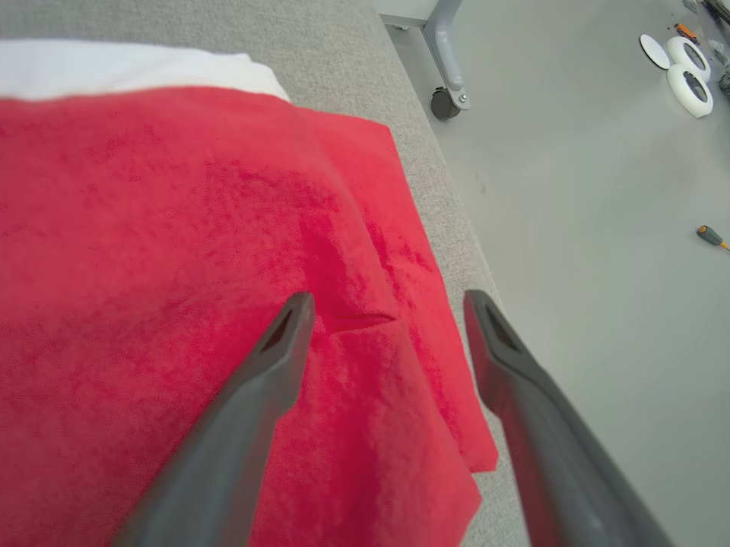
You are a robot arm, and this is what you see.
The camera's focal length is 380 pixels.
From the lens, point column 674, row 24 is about 158.7 cm away.
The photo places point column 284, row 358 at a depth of 8.6 cm.
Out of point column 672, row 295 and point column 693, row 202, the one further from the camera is point column 693, row 202.
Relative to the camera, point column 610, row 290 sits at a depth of 85.1 cm.
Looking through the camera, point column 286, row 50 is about 20.5 cm away.
